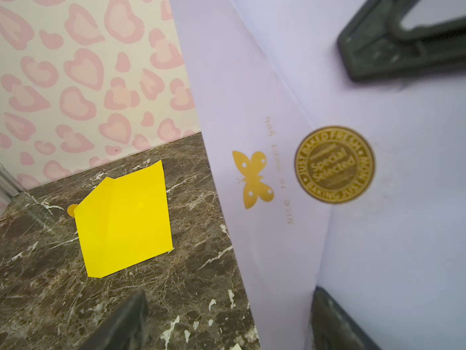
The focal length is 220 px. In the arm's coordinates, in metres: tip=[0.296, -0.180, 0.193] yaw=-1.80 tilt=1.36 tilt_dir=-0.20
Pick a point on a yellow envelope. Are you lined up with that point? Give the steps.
Yellow envelope: pixel (121, 215)
Spot straight below the gripper: below the picture
Gap right in the picture ≈ -0.217 m
Gap up in the picture ≈ 0.228 m
Picture right, in the arm's axes = (cos(yaw), sin(yaw)) = (cos(-1.80), sin(-1.80)) = (-0.227, -0.974)
Picture up, in the arm's axes = (-sin(yaw), cos(yaw)) = (0.974, -0.227)
Move = gap right * picture right + gap up * picture up = -0.217 * (-0.227, -0.974) + 0.228 * (0.974, -0.227) = (0.271, 0.160) m
New position = tip + move = (0.296, -0.180) + (0.271, 0.160) = (0.567, -0.020) m
Distance to move = sqrt(0.271^2 + 0.160^2) = 0.315 m
Lined up (within 0.02 m)? 0.315 >= 0.02, so no
